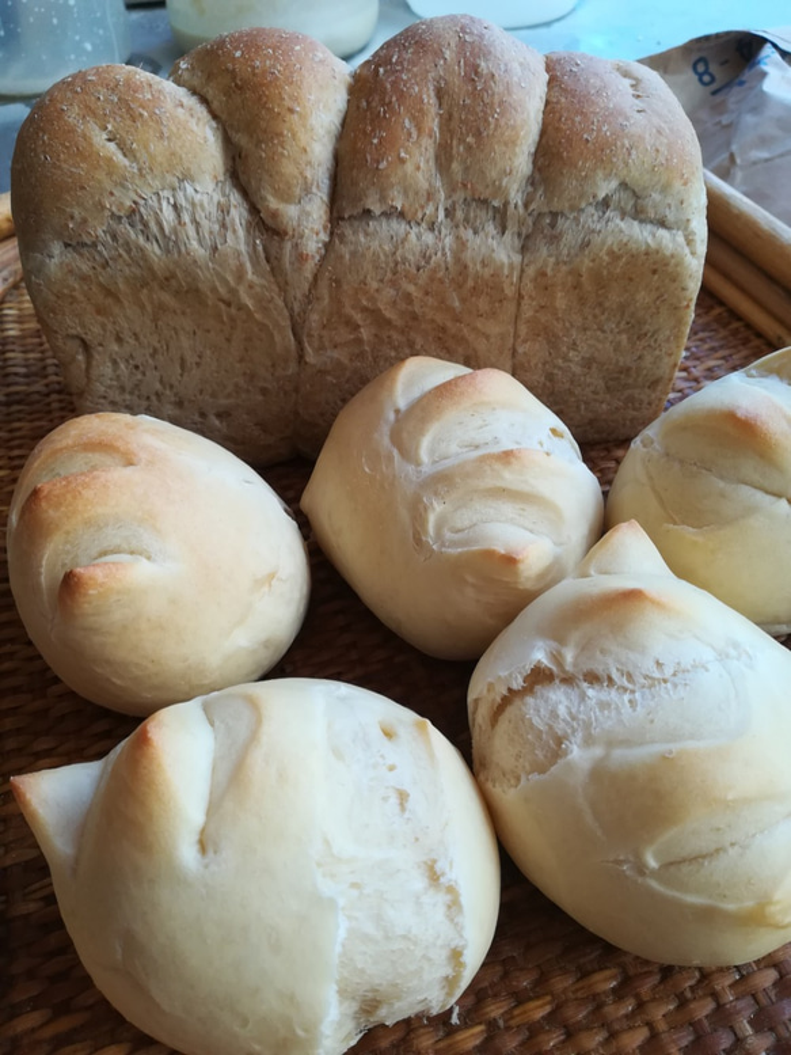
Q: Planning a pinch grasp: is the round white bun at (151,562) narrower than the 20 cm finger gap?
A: yes
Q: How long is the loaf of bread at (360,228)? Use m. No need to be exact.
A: I'd guess 0.20 m.
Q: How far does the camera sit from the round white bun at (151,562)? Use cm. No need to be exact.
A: Roughly 31 cm from the viewpoint.
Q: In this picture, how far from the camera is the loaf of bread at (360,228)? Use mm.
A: Approximately 360 mm.
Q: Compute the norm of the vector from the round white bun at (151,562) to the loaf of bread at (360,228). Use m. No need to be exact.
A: 0.12 m or so.
